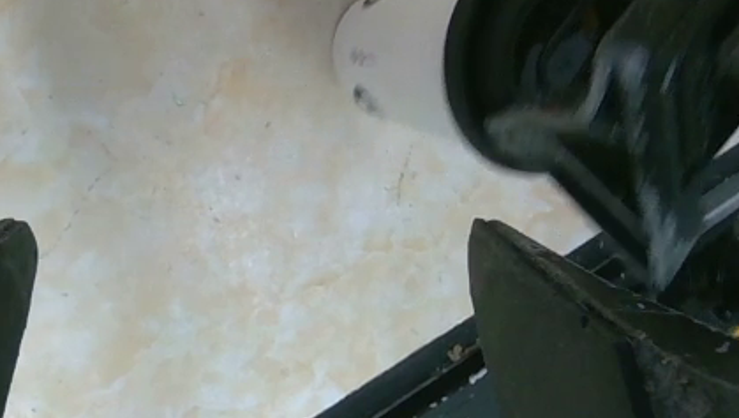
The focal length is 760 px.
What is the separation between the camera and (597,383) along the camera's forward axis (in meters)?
0.102

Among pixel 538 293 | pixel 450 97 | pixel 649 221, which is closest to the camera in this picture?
pixel 538 293

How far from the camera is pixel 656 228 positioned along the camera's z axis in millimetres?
210

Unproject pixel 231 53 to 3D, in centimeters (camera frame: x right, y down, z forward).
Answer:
(-6.3, -7.1, 34.2)

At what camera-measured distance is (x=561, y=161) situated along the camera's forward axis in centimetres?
24.2

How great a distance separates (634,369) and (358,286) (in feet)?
1.037

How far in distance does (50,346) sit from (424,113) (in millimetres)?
186

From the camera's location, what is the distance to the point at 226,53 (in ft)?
1.116

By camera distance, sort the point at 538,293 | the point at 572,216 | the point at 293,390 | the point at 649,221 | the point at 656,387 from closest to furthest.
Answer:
the point at 656,387
the point at 538,293
the point at 649,221
the point at 293,390
the point at 572,216

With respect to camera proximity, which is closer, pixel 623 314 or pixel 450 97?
pixel 623 314

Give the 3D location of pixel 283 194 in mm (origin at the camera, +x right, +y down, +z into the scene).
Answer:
(-43, -7, 370)

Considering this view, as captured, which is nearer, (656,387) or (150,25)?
(656,387)

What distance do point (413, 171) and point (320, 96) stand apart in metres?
0.072

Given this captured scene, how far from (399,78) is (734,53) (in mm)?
164

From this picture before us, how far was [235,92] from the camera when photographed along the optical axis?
0.347 meters

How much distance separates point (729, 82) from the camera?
176 mm

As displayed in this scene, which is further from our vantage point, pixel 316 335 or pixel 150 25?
pixel 316 335

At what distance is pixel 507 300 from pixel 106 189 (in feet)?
0.757

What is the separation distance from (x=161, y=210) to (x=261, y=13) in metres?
0.103

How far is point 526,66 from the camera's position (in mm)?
275

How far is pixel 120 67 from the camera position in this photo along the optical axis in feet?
1.026

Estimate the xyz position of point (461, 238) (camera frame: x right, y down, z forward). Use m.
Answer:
(0.049, 0.016, 0.441)

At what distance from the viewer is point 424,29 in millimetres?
302
